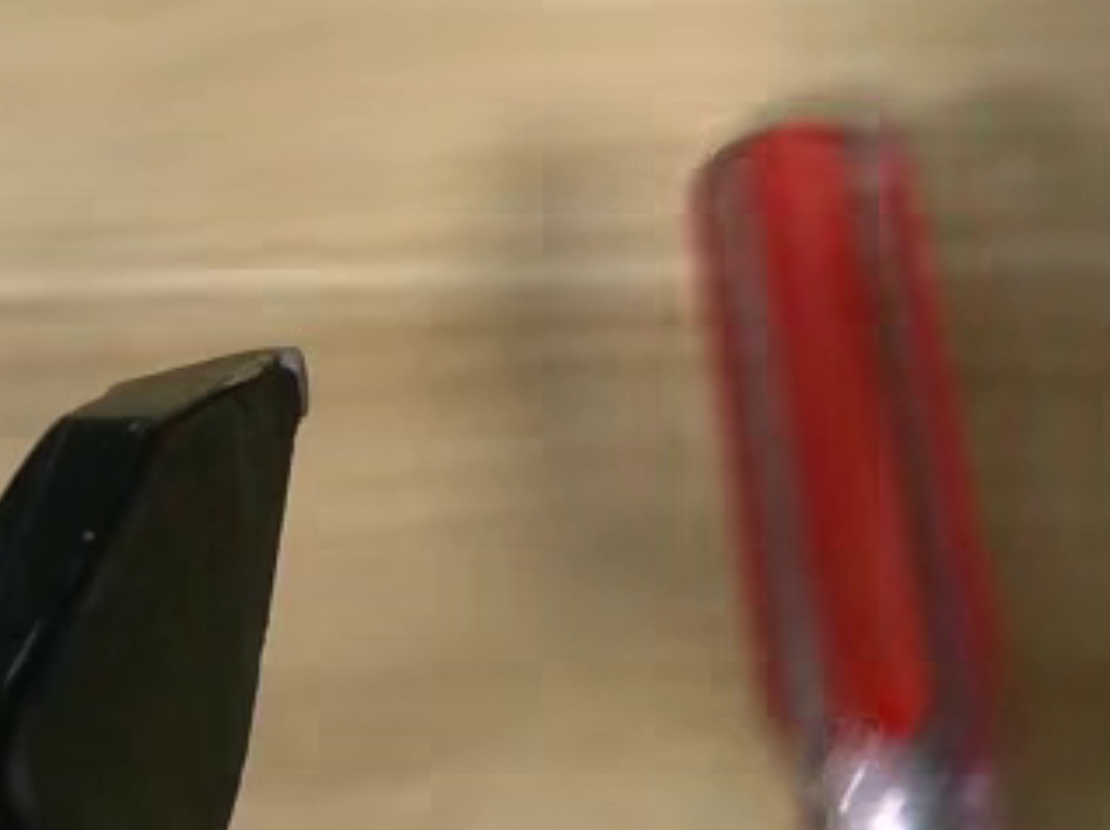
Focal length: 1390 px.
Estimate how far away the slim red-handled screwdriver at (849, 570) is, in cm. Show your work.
Physical size: about 2.3 cm
Edge pixels: (749, 588), (983, 547)
Size in pixels = sqrt((983 - 749)^2 + (588 - 547)^2) = 238 px
Depth = focal length * physical size / size in pixels = 1390 * 2.3 / 238 = 13.4 cm
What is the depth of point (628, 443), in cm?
15.3
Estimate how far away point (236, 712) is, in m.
0.086
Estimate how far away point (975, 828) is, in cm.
12.2
